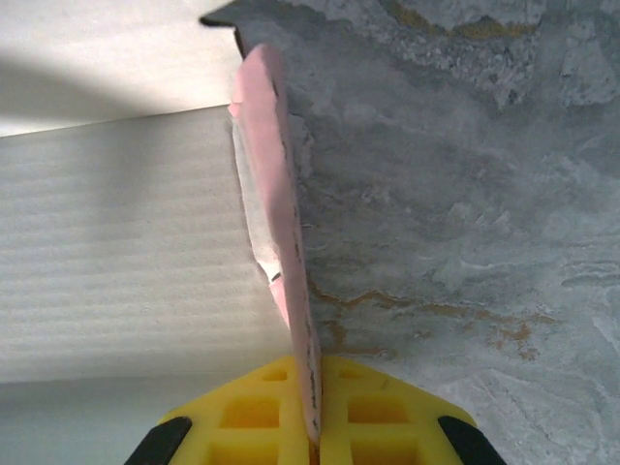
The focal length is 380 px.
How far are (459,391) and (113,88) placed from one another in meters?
0.124

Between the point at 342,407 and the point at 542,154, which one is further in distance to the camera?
the point at 542,154

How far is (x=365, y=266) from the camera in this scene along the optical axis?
4.11 inches

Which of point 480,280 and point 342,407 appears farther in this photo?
point 480,280

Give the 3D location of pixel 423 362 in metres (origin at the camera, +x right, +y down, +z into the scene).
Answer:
(0.033, 0.038, 0.109)

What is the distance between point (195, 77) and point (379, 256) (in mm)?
65

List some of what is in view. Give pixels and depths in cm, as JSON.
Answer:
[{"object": "ribbed white panel", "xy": [116, 242], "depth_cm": 10.5}]

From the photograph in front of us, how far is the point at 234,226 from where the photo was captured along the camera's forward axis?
10.1 centimetres

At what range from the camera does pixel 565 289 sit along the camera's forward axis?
10.3cm

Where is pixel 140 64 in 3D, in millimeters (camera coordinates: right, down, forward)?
(-39, -39, 86)

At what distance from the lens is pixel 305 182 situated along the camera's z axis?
0.101 metres

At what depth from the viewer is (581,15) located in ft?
0.294

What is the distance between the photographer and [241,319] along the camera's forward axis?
10.6 cm

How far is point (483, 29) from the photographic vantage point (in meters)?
0.091

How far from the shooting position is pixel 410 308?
0.106 meters

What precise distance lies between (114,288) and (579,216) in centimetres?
12.9

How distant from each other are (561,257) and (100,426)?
14.6 cm

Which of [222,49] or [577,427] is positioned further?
[577,427]
